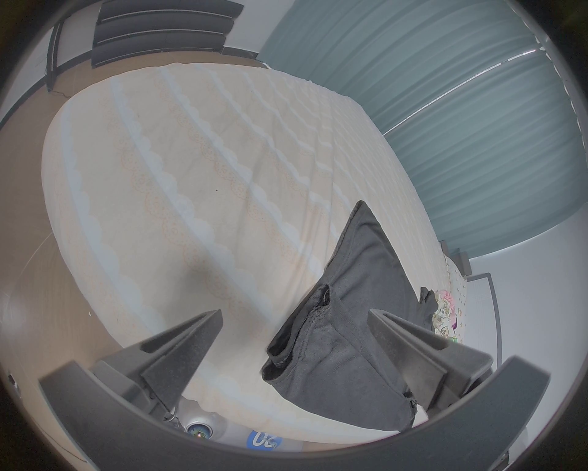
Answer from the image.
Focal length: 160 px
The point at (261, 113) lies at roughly 22.8 centimeters from the camera.
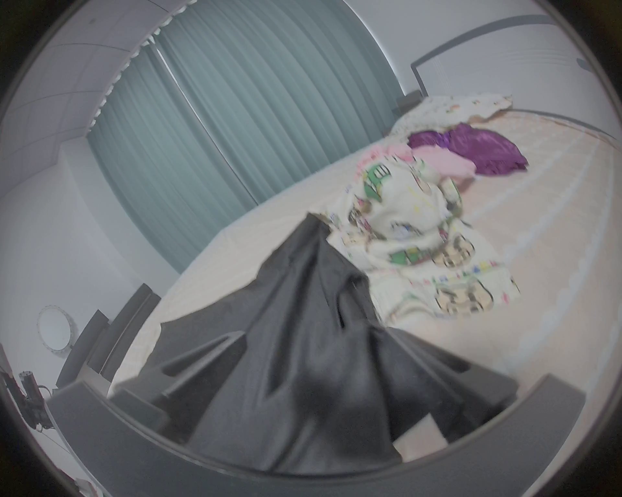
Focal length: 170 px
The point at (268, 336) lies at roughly 19.0 centimeters from the camera.
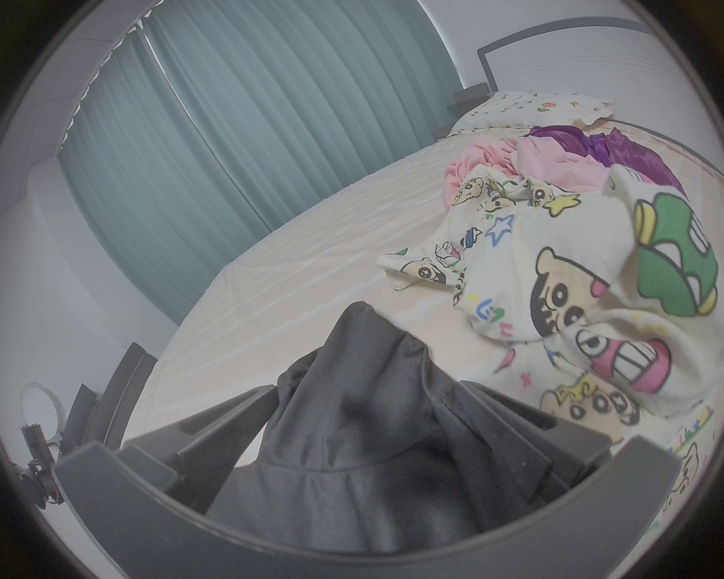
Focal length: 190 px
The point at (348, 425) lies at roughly 10.9 centimeters from the camera.
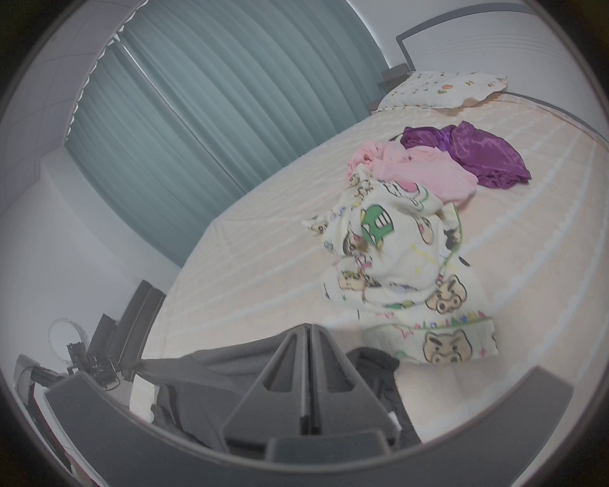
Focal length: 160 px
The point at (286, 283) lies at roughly 30.7 centimeters from the camera.
